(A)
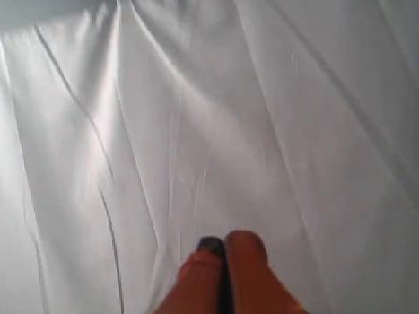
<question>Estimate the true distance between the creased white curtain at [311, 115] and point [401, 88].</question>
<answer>15.3 centimetres</answer>
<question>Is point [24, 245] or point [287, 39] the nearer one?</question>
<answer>point [287, 39]</answer>
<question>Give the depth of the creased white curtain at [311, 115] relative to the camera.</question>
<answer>78.9 centimetres</answer>
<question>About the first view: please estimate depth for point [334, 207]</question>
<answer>78.7 centimetres</answer>
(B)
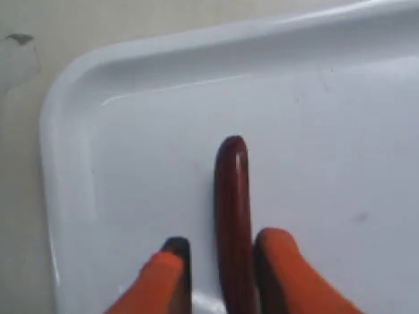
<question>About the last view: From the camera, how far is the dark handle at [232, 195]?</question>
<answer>14.4 centimetres</answer>
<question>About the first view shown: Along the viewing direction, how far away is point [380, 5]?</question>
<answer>73.0 centimetres</answer>
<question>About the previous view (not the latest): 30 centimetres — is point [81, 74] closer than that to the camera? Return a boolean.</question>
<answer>false</answer>
